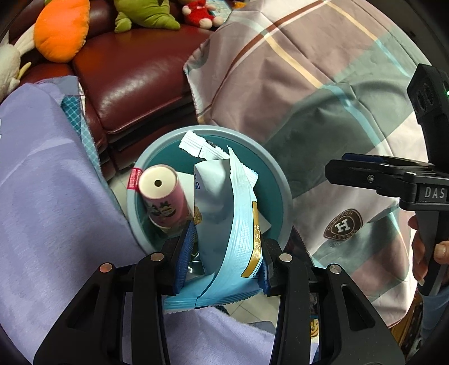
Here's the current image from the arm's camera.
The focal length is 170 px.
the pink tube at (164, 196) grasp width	0.056 m
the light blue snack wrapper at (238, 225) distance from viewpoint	0.082 m
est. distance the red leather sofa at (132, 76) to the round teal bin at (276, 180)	0.381 m
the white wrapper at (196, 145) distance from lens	0.118 m
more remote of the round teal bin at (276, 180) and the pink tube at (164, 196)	the round teal bin
